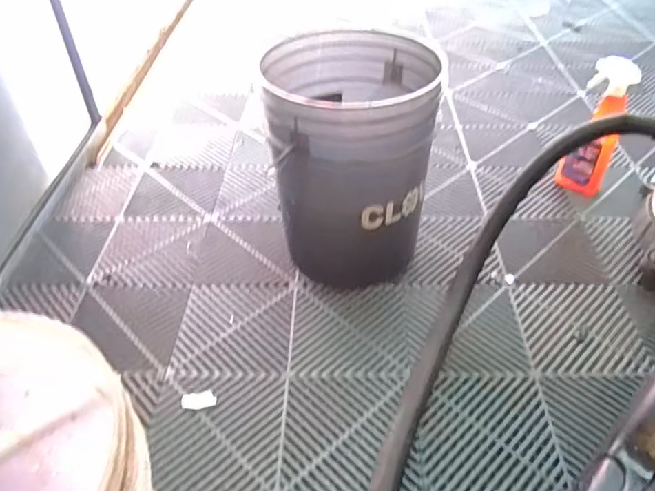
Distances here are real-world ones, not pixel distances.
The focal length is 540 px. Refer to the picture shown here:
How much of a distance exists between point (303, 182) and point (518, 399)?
1.556 feet

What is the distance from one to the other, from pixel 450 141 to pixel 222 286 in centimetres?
69.7

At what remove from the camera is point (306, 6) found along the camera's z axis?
225.3 centimetres

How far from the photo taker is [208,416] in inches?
32.36

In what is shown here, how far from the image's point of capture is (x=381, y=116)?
76.3 cm

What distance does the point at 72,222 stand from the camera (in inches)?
45.15

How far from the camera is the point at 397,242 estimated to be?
982 mm

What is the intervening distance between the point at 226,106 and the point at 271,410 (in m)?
0.94

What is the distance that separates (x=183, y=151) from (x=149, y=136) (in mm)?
122

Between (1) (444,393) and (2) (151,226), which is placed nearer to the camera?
(1) (444,393)

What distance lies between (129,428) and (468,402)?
0.54 m

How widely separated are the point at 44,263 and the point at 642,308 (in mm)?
1125

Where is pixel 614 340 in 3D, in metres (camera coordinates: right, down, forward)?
(0.474, 0.157, 0.878)

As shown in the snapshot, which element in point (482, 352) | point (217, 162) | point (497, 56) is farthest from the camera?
point (497, 56)

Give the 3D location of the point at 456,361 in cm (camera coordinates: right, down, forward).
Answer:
(20.9, 18.7, 86.8)

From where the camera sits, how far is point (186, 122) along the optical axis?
56.51 inches

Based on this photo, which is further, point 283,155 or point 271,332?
point 271,332

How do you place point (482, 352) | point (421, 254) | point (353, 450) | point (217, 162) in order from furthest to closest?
point (217, 162) → point (421, 254) → point (482, 352) → point (353, 450)

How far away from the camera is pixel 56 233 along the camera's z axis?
1119 millimetres

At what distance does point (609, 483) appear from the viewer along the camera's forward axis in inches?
19.85

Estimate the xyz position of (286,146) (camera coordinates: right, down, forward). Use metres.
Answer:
(-0.060, -0.149, 0.814)

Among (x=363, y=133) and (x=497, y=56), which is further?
(x=497, y=56)

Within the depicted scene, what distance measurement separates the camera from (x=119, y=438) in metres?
0.41
